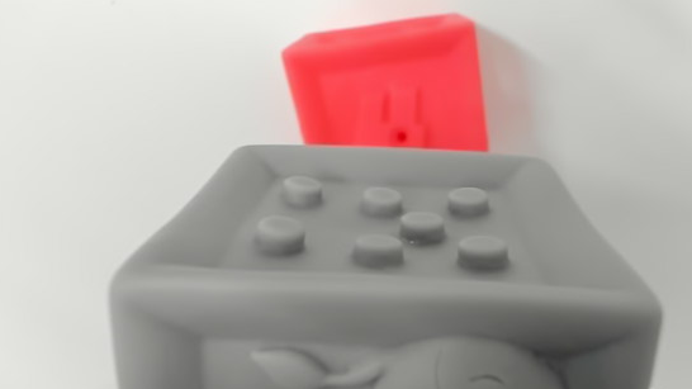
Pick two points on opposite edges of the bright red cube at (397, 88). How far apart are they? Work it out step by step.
Physical size ≈ 5.5 cm
Endpoints: (293, 100), (482, 80)
Size in the image = √((482 - 293)² + (100 - 80)²) = 190 px
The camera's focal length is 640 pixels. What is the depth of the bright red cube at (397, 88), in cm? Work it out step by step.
Distance from the camera = focal length × physical size / size in the image = 640 × 5.5 / 190 = 18.5 cm
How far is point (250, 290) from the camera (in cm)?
6.8
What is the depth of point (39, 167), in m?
0.24
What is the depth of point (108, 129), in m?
0.24
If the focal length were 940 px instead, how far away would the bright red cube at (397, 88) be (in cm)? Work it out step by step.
Distance from the camera = focal length × physical size / size in the image = 940 × 5.5 / 190 = 27.2 cm
